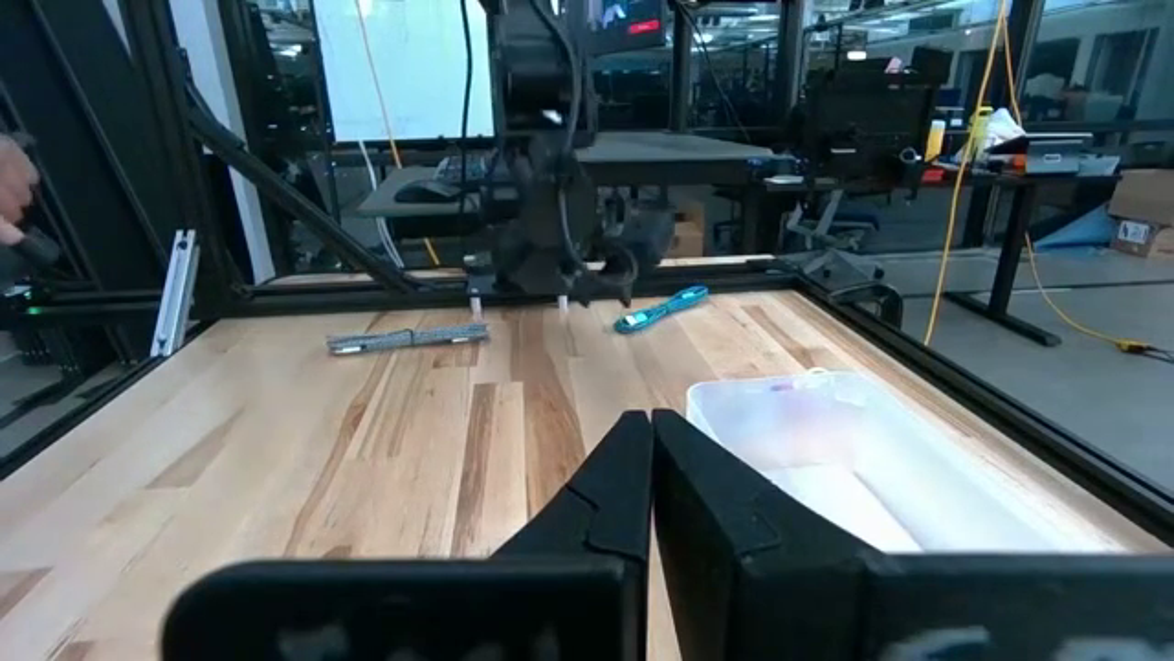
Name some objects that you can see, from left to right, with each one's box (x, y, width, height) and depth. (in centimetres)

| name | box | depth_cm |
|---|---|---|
| gray metal tool | [150, 230, 50, 128] | 63.9 |
| whiteboard | [314, 0, 179, 141] | 263.2 |
| gray metal tool | [327, 323, 161, 31] | 60.5 |
| black computer mouse | [394, 180, 66, 24] | 106.9 |
| clear plastic bin | [688, 373, 429, 180] | 41.4 |
| black office chair | [780, 191, 104, 88] | 356.7 |
| yellow bottle | [925, 119, 22, 44] | 238.7 |

